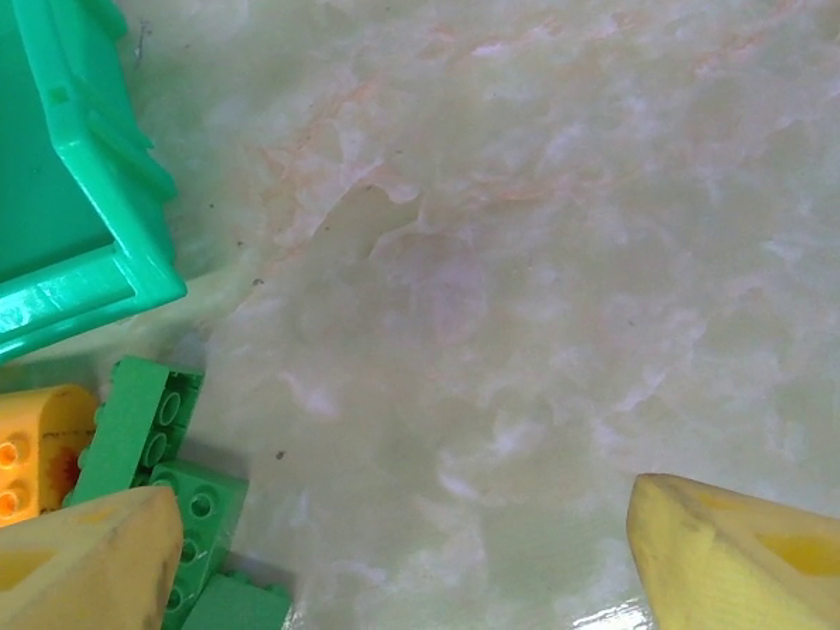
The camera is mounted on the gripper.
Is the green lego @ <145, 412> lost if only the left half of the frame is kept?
no

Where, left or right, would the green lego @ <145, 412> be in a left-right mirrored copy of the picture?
right

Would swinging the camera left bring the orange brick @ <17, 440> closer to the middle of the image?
yes

